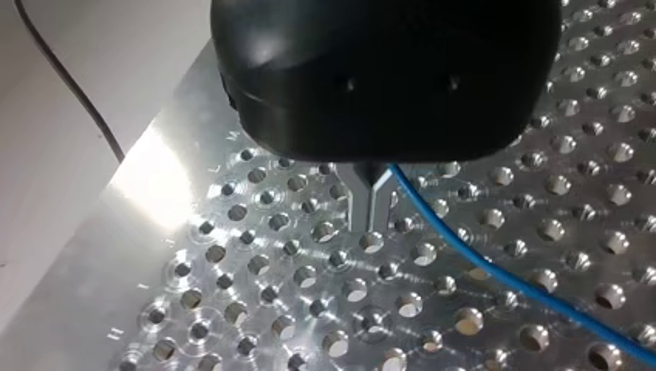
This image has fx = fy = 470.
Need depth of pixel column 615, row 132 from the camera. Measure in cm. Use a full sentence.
Pixel column 615, row 132 is at a depth of 18.5 cm.
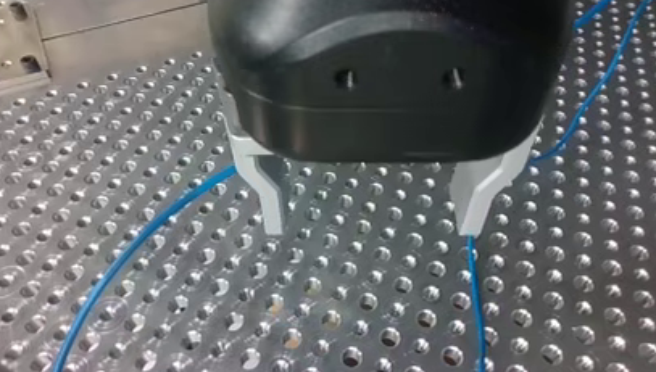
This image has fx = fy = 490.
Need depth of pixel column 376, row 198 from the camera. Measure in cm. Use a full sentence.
Pixel column 376, row 198 is at a depth of 27.5 cm.
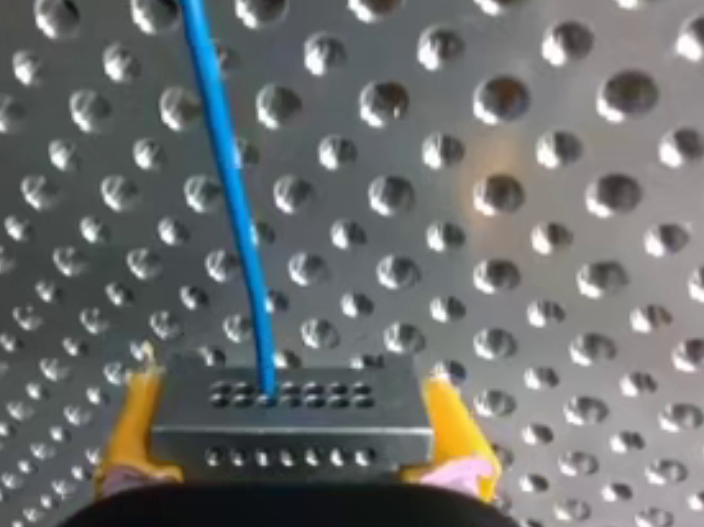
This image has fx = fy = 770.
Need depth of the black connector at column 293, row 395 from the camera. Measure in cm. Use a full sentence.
The black connector at column 293, row 395 is at a depth of 12.0 cm.
